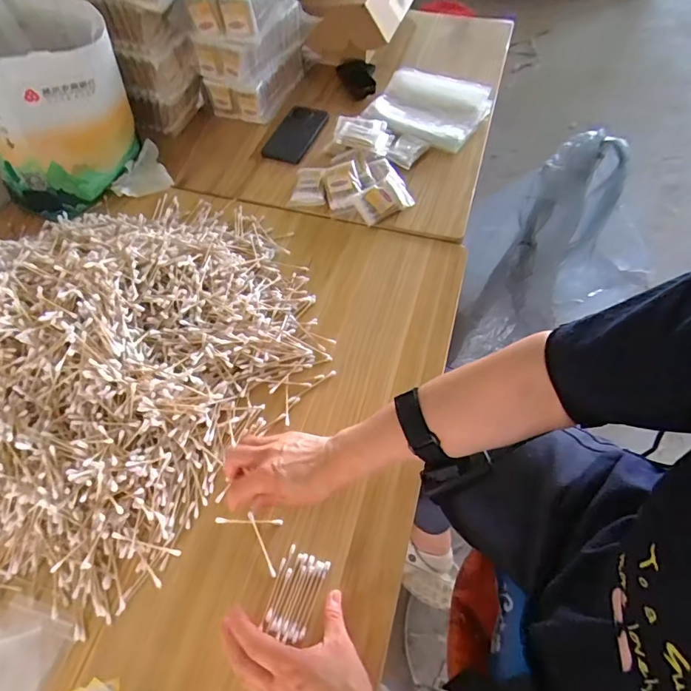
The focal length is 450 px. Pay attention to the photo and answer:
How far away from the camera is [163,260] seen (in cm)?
62.8

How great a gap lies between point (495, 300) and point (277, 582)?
71.8 cm

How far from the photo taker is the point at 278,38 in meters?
0.848

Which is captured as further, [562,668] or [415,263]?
[415,263]

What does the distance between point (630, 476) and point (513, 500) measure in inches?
4.85

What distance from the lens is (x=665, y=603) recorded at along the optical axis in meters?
0.237

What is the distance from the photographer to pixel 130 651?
1.460 ft

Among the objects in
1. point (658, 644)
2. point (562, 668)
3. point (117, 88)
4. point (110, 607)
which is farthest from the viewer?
point (117, 88)

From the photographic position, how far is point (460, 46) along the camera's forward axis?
1.158m

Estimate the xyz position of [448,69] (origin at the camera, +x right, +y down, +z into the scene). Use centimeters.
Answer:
(30.0, -80.4, 130.4)

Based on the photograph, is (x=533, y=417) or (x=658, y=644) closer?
(x=658, y=644)

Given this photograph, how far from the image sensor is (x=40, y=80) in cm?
59.3

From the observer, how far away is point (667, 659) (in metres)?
0.229

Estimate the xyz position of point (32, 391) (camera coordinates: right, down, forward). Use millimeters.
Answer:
(-367, 54, 525)

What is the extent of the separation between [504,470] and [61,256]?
627mm

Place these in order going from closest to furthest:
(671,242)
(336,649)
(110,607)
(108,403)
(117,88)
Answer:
(336,649) → (110,607) → (108,403) → (117,88) → (671,242)

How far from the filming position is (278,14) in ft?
2.705

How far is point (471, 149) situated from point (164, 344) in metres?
0.644

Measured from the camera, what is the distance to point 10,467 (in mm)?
497

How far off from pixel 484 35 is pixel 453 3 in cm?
43.0

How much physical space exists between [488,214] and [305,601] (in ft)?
2.704

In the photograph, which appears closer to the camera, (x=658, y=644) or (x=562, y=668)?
(x=658, y=644)

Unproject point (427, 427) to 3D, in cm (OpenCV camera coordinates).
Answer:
(7.7, 7.6, 41.7)
